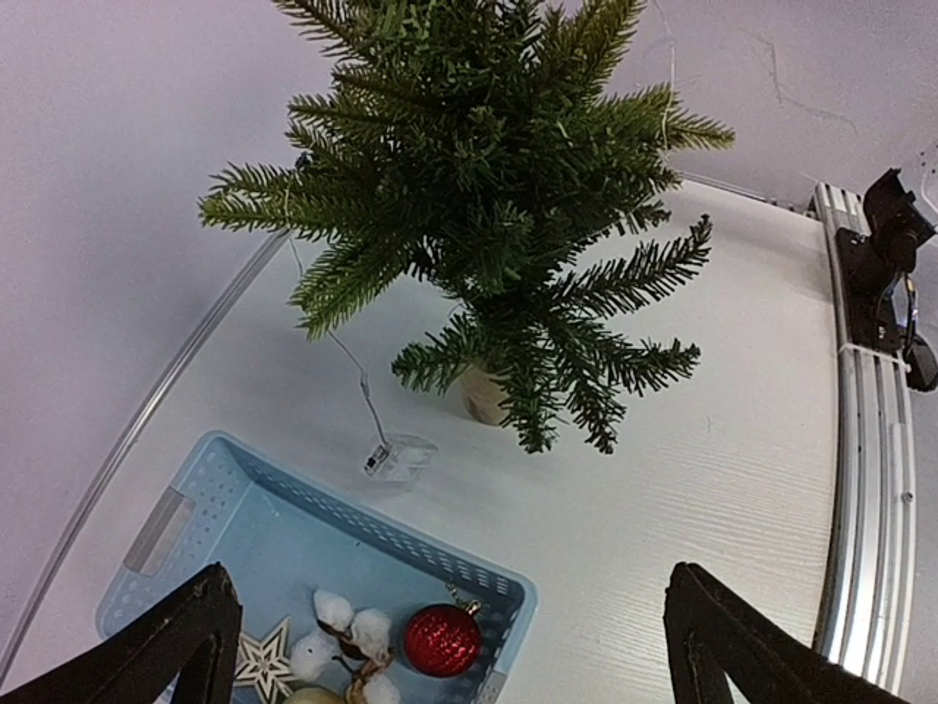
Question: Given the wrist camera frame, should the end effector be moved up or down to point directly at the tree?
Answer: up

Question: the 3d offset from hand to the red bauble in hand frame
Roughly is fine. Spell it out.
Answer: left: one centimetre, then down: twenty-three centimetres, then forward: thirteen centimetres

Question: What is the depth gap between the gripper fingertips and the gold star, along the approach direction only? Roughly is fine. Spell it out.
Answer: thirteen centimetres

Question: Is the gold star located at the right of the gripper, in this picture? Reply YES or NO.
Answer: NO

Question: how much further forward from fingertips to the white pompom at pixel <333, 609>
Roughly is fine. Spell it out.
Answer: sixteen centimetres

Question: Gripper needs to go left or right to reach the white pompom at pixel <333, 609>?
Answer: left

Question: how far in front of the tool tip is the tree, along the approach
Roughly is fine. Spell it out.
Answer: twelve centimetres

